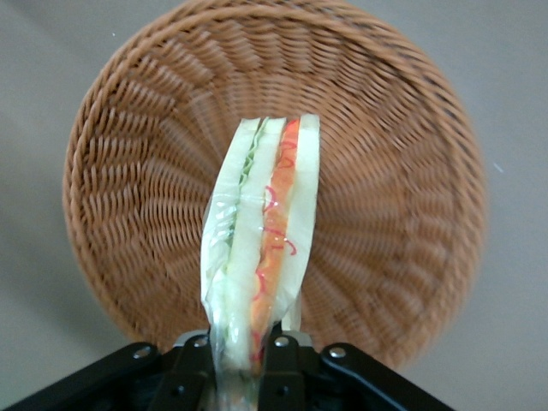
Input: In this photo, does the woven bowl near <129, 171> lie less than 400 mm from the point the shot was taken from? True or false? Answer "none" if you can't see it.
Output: true
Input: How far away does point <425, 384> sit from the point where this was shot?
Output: approx. 303 mm
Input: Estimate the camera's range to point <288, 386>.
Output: approx. 88 mm
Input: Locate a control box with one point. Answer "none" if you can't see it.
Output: none
